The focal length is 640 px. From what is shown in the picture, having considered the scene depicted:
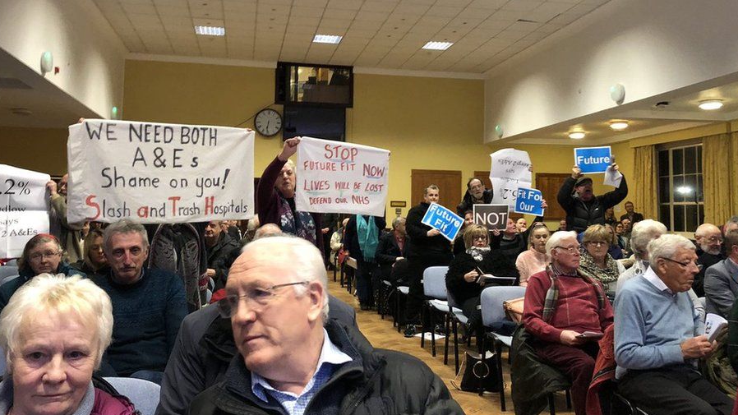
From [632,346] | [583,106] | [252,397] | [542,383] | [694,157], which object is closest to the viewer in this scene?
[252,397]

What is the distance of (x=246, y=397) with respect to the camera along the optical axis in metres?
1.41

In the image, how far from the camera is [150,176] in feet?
12.1

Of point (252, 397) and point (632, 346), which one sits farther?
point (632, 346)

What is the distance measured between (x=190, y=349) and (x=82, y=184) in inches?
77.7

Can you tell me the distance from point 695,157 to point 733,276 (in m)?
9.80

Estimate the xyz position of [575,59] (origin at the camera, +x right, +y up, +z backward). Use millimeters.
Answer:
(3557, 2546, -11064)

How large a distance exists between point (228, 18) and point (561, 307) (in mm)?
8921

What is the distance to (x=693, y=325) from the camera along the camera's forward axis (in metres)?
3.19

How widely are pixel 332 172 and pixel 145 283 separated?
2.04 meters

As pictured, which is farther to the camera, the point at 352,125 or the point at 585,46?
the point at 352,125

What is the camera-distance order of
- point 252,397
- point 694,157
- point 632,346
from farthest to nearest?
point 694,157 > point 632,346 > point 252,397

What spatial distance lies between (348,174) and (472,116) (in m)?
10.9

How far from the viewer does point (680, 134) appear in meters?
12.9

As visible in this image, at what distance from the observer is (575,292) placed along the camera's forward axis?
158 inches

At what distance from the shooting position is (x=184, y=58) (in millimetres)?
14052

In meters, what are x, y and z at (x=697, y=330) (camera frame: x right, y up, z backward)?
(1.66, -0.62, -3.24)

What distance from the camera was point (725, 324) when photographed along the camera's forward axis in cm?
318

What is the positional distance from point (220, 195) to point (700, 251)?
4.28m

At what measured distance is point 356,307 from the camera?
997cm

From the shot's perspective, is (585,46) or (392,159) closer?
(585,46)

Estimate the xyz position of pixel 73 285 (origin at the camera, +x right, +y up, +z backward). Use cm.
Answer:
(-82, -22, -178)

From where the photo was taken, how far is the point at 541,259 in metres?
5.67
